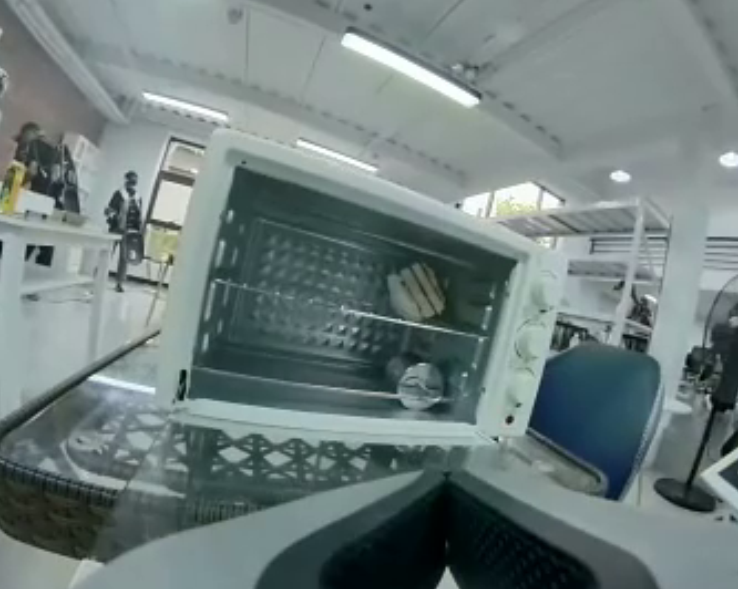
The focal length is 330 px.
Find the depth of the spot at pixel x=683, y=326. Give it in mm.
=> 1690
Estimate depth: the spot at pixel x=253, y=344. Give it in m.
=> 0.532
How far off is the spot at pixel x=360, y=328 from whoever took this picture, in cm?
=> 57.0
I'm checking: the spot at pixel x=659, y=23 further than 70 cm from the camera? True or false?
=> true
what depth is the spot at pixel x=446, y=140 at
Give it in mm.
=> 3979
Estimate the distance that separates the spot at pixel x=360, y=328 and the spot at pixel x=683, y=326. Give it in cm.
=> 246.3
